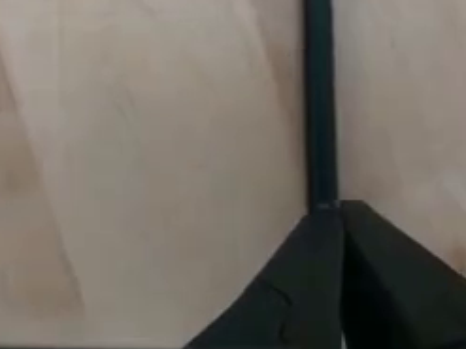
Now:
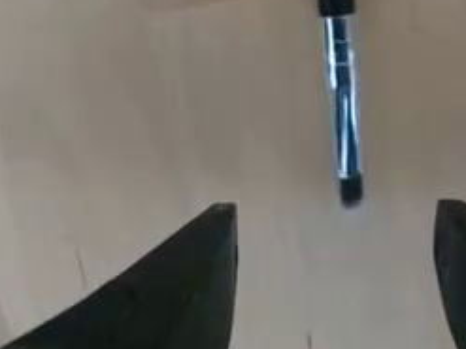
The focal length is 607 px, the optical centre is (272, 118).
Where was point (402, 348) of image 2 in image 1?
out of view
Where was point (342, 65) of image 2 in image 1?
out of view
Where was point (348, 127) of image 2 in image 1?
out of view
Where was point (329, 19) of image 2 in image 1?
out of view
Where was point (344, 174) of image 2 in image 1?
out of view
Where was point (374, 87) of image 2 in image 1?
out of view
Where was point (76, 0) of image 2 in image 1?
out of view
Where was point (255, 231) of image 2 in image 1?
out of view
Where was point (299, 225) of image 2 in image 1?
out of view
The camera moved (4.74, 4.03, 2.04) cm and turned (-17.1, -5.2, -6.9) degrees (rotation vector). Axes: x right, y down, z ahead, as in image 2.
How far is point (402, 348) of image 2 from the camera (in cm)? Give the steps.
In image 1: out of view, so can't triangulate
Depth by eye ≈ 13.1 cm
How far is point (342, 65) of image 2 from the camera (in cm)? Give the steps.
In image 1: out of view, so can't triangulate
Depth by eye ≈ 10.9 cm
